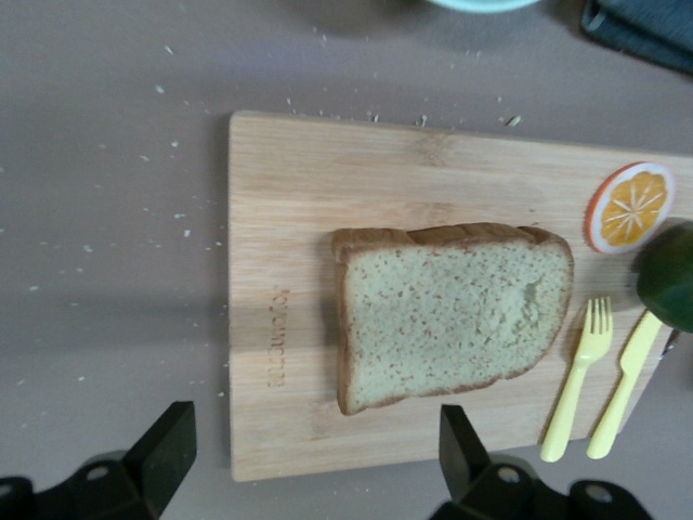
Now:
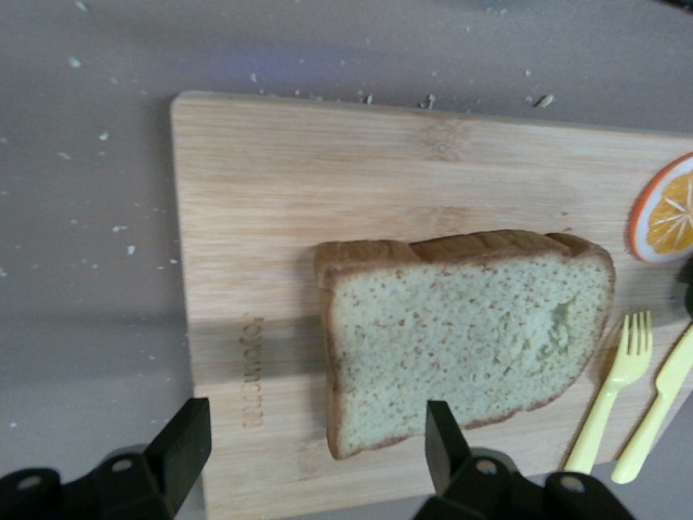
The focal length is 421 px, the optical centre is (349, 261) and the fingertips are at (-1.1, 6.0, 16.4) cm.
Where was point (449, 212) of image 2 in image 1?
[438, 207]
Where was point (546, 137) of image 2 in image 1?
[514, 148]
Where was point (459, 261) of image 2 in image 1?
[445, 244]
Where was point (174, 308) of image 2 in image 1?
[216, 284]
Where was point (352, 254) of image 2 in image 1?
[362, 236]
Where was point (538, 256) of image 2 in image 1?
[509, 242]
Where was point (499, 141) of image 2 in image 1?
[477, 151]
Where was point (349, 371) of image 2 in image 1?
[358, 335]
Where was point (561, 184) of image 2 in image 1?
[528, 187]
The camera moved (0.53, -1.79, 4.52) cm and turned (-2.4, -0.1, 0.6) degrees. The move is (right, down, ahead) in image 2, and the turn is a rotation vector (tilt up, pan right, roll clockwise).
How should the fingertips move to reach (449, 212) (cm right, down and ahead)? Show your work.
Same point in image 1: (438, 207)
Lens distortion: small
Without the rotation = (438, 207) rotated by (2.4, 0.1, -0.6) degrees = (439, 188)
Shift in y = 188 - 212 = -24 px
Pixels from centre = 188 - 261 = -73 px
Depth = (focal length · move down - pixels from centre · move ahead) / shift = (421 · (-1.79) - (-73) · 4.52) / (-24) = (-753.59 - (-329.96)) / (-24) = -423.63 / (-24) = 17.7 cm
Right of the camera = (x - centre x) · depth / focal length = (449 - 349) · 17.7 / 421 = 4.2 cm
Down from the camera = (y - centre y) · depth / focal length = (212 - 261) · 17.7 / 421 = -2.1 cm
From the fingertips = (right, down, depth) - fingertips = (4.2, -2.1, 17.7) - (-1.1, 6.0, 16.4) = (5.3, -8.1, 1.3) cm
Between the fingers? no
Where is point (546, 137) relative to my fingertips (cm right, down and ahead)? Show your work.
Same point in image 1: (514, 148)
Lens distortion: small
Without the rotation = (514, 148) rotated by (2.4, 0.1, -0.6) degrees = (516, 127)
Shift in x = 516 - 546 = -30 px
Pixels from centre = 516 - 349 = 167 px
Depth = (focal length · move right - pixels from centre · move ahead) / shift = (421 · 0.53 - 167 · 4.52) / (-30) = (223.13 - 754.84) / (-30) = -531.71 / (-30) = 17.7 cm
Right of the camera = (x - centre x) · depth / focal length = (546 - 349) · 17.7 / 421 = 8.3 cm
Down from the camera = (y - centre y) · depth / focal length = (137 - 261) · 17.7 / 421 = -5.2 cm
From the fingertips = (right, down, depth) - fingertips = (8.3, -5.2, 17.7) - (-1.1, 6.0, 16.4) = (9.4, -11.2, 1.3) cm
Between the fingers? no
